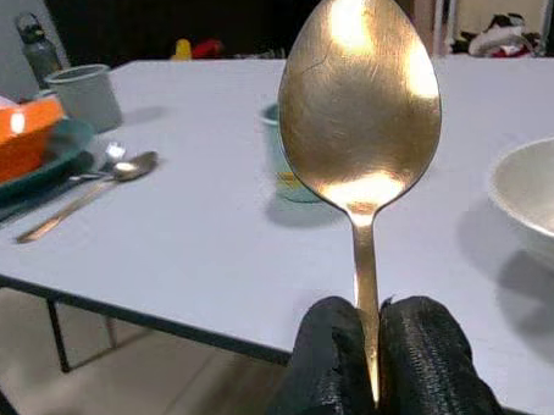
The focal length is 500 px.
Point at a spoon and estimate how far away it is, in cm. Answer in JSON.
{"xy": [127, 171], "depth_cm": 55.0}
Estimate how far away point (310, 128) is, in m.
0.13
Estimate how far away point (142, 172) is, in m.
0.56
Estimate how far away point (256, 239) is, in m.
0.43
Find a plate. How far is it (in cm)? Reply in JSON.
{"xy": [70, 136], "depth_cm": 58.9}
